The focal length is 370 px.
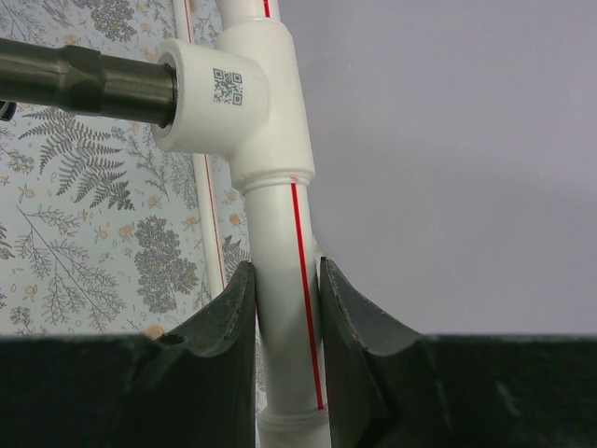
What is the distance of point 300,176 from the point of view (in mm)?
137

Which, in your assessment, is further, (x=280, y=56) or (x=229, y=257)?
(x=229, y=257)

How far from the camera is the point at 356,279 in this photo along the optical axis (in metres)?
0.713

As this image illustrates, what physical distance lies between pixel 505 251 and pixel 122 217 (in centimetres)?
53.0

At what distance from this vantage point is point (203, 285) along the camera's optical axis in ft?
1.751

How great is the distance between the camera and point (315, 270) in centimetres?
13.9

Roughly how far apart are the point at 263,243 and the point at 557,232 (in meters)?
0.489

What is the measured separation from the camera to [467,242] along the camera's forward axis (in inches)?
21.66

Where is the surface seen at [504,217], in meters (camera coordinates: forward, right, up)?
(0.504, 0.288, 0.012)

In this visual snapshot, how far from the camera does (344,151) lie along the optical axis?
2.023 ft

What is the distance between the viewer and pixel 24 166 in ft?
1.331

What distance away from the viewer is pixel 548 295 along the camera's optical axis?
50.8cm

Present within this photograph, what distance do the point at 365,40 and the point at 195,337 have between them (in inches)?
21.58

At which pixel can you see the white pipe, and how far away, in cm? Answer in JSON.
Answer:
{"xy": [284, 243], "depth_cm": 13.1}

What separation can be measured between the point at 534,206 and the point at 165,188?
50.2 centimetres

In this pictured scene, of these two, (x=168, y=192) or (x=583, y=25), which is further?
(x=168, y=192)

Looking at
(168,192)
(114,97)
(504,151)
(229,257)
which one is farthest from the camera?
(229,257)

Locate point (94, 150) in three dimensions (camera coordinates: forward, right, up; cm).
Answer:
(46.1, -25.7, 9.5)
